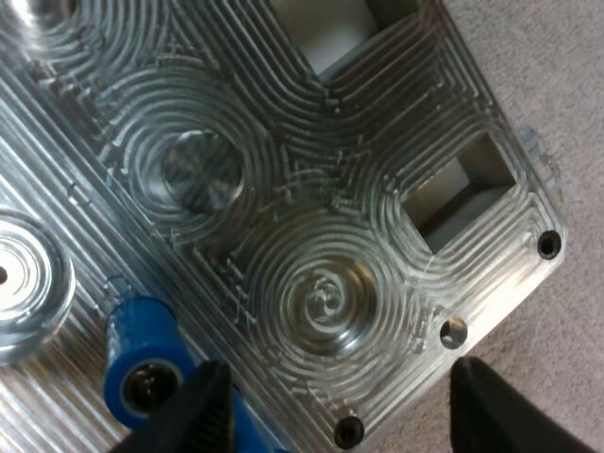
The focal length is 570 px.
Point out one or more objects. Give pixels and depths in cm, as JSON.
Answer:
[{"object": "blue cylinder", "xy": [142, 363], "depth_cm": 12.4}]

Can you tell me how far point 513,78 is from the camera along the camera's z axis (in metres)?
0.26

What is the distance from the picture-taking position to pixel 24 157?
0.14 m

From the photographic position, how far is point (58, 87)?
0.469 ft

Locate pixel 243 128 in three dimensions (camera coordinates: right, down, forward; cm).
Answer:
(-1.8, -3.0, 15.9)

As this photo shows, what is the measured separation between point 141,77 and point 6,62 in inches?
1.22

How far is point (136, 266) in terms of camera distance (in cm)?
15.3

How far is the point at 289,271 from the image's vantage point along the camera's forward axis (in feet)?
0.55

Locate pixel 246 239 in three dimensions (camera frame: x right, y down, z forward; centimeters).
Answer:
(-1.8, 0.1, 16.3)

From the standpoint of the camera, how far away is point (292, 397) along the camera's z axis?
6.80 inches

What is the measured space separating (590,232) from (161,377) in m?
0.23

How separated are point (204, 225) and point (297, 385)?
56 millimetres

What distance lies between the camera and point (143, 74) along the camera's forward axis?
0.490 ft

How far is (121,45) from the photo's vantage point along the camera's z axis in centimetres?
14.7

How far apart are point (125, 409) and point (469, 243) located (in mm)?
119

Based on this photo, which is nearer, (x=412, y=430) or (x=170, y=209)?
(x=170, y=209)

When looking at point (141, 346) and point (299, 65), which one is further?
point (299, 65)
